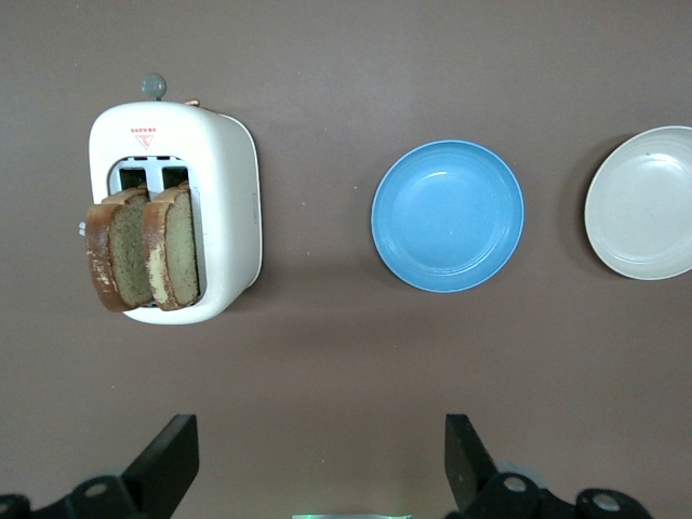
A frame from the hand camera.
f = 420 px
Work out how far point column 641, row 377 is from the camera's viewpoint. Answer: Approximately 61.5 centimeters
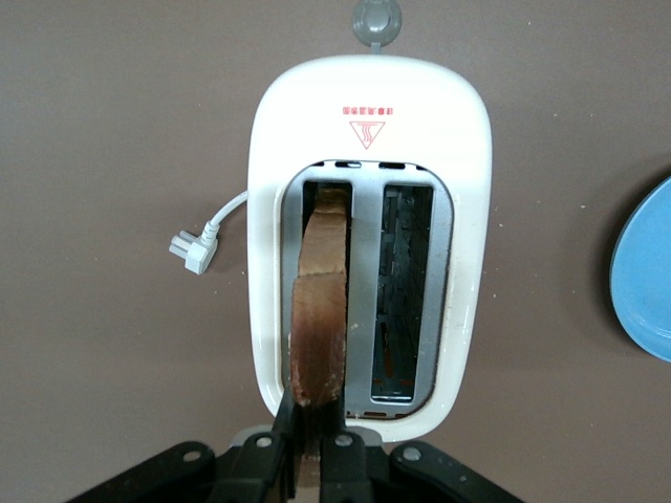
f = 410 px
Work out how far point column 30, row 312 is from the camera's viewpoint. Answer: Approximately 41.3 centimeters
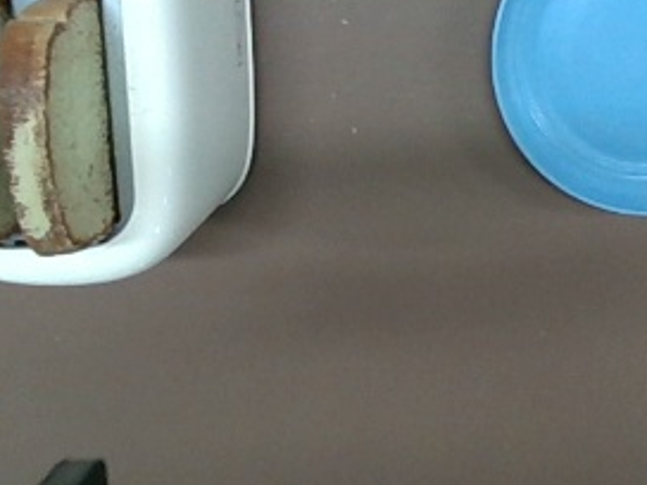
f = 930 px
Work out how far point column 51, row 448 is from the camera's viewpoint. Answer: Approximately 68.0 centimeters
